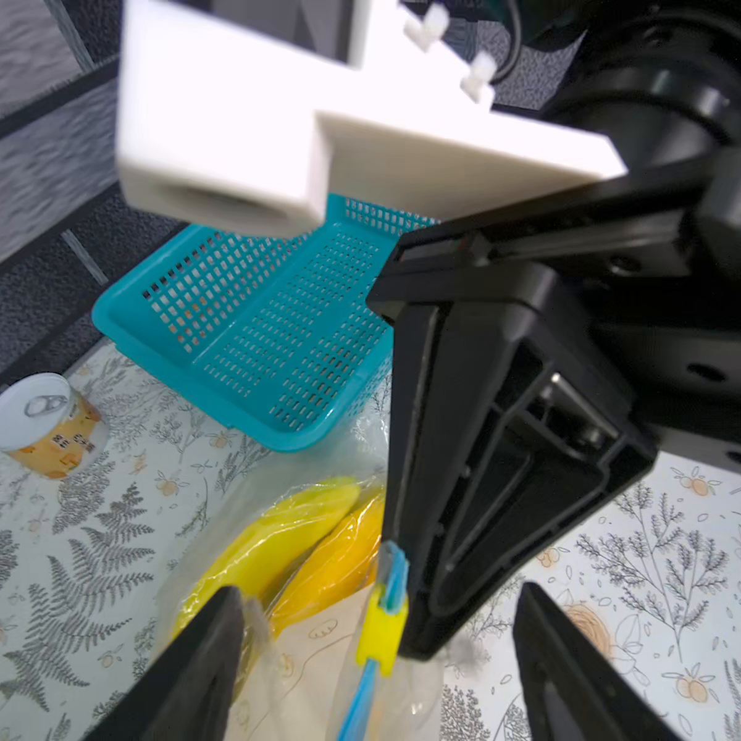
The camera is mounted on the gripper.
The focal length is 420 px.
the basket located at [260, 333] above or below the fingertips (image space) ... above
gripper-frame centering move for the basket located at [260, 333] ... 126 millimeters left, 93 millimeters down
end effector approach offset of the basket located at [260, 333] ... 377 millimeters
